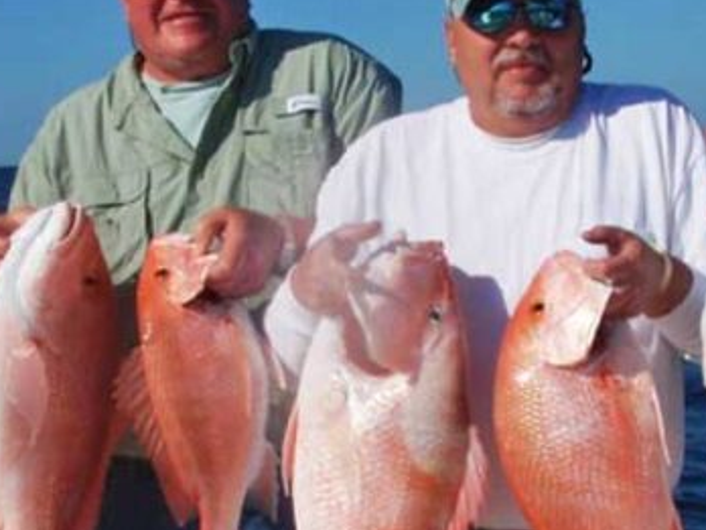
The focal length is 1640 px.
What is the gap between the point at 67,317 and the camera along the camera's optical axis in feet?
12.9

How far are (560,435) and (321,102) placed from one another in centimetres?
144

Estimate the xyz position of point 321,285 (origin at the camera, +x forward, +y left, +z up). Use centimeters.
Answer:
(365, 7, -5)

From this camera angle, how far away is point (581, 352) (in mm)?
3428

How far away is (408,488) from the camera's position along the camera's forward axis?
3.58m

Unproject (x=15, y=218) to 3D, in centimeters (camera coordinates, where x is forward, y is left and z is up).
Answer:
(409, 83, 11)

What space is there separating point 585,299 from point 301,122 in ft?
4.40

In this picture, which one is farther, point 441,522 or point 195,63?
point 195,63

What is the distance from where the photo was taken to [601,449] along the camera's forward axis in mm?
3477

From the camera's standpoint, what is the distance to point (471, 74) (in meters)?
3.88

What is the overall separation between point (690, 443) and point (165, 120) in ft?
32.7

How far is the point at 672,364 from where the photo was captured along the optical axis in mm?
3837

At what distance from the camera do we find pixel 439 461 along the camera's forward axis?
3.58 metres

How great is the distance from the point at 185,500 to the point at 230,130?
1.10 metres

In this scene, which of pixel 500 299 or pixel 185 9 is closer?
pixel 500 299

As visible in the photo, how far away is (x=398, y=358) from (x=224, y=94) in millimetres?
1263

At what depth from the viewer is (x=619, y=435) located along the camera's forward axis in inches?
137

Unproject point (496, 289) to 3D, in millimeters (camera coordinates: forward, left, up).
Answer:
(3780, -330, -56)

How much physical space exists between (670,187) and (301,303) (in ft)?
2.92

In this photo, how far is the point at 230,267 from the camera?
380 cm
